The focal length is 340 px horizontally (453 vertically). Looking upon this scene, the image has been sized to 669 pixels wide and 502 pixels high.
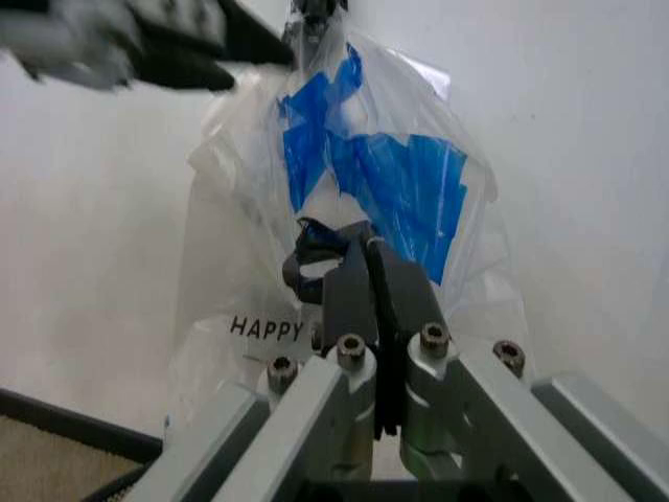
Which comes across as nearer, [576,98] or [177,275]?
[576,98]

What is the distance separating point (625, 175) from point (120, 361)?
2.554 ft

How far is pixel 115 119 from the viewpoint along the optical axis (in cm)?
52.9

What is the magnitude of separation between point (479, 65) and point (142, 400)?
2.210 feet

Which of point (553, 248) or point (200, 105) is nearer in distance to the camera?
point (553, 248)

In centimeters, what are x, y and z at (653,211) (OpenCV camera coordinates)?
(34.3, -3.3, 35.7)

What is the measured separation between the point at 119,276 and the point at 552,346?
662 mm

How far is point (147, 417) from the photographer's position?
625mm

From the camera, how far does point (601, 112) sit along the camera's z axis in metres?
0.354

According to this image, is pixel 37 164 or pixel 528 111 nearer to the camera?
pixel 528 111

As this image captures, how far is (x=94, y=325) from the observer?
2.047 ft

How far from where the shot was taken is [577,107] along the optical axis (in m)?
0.359

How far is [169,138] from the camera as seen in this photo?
50.7 centimetres

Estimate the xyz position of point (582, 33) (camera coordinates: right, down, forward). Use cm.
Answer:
(26.0, -17.0, 34.7)

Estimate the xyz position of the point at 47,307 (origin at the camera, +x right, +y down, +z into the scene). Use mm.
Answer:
(-552, 79, 653)

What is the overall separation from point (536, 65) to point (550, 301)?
0.663 ft

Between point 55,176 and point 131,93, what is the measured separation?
20.7cm

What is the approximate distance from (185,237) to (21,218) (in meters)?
0.369

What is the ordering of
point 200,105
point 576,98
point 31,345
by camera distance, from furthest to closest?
1. point 31,345
2. point 200,105
3. point 576,98

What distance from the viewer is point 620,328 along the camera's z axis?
1.262 ft

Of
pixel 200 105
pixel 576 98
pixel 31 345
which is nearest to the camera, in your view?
pixel 576 98

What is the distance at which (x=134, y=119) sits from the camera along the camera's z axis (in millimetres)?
519

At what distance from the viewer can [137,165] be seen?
20.96 inches
